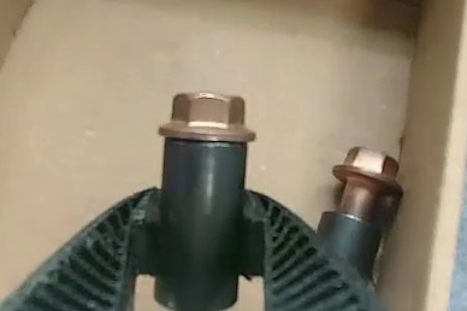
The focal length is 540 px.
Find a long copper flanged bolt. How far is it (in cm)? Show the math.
Position in the image: (372, 192)
Endpoints: (332, 172), (399, 196)
Span in pixels = √((399 − 332)² + (196 − 172)²) = 71 px
True span ≈ 2.0 cm
Depth = focal length × true span / span in pixels = 540 × 2.0 / 71 = 15.2 cm
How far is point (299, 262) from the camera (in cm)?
9.9
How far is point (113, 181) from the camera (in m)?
0.179
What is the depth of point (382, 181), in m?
0.155
